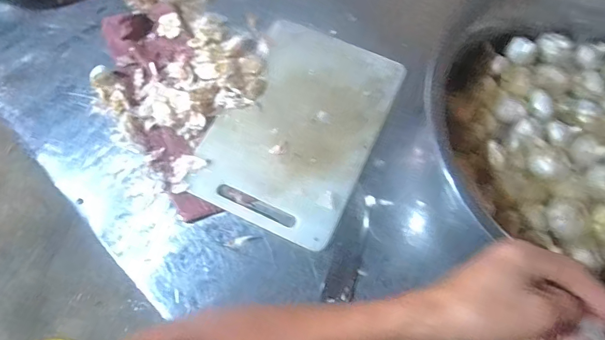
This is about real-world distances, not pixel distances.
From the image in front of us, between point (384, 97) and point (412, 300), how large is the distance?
0.41m

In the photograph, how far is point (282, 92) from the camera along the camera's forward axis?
2.156 feet

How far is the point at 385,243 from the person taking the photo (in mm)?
584

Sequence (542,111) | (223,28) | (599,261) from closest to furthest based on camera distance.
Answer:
(599,261)
(542,111)
(223,28)

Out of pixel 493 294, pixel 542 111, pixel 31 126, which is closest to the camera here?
pixel 493 294

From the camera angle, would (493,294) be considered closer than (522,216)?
Yes

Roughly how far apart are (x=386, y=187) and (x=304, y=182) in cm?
12.5

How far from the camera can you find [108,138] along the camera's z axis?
63.4 centimetres

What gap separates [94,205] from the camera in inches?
23.58

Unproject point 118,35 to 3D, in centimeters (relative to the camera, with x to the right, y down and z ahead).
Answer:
(-30.5, -22.3, 68.7)

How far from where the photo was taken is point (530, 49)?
1.965 feet

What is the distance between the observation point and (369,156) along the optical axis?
62.8 cm

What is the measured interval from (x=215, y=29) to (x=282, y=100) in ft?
0.61

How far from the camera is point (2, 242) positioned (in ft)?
4.45

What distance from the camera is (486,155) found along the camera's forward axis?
0.53m

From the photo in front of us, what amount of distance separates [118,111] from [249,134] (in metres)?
0.21

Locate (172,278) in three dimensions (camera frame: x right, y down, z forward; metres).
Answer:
(-0.181, 0.151, 0.567)

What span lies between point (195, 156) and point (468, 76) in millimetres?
412

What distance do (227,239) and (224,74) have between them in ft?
0.86

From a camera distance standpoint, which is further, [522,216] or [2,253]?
[2,253]

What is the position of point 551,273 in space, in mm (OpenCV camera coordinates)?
(186, 78, 304)

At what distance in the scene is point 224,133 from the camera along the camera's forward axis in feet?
2.06
